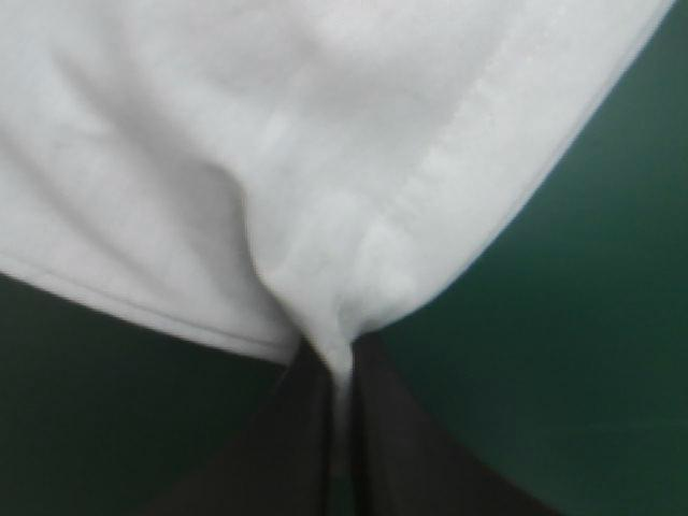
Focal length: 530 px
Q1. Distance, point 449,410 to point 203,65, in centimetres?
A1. 9.1 centimetres

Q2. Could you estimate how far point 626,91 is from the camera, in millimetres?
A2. 100 millimetres

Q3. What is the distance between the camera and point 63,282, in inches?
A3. 4.5 inches

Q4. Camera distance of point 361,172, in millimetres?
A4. 110 millimetres

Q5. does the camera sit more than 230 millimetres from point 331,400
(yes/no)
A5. no

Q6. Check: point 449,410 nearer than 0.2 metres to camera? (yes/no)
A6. yes

